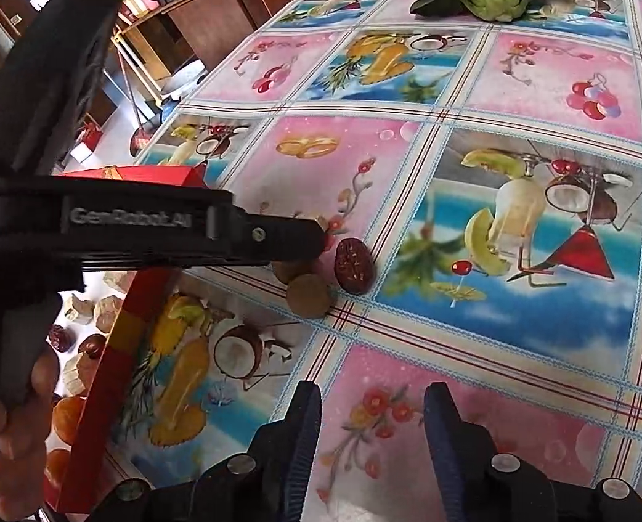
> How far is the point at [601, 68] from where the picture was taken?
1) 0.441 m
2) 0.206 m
2
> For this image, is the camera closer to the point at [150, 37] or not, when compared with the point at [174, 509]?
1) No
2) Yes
1
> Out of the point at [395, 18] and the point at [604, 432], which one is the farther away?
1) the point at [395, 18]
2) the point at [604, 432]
1
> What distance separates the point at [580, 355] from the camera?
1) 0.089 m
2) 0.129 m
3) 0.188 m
2
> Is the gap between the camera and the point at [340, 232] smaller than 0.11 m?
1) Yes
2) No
2
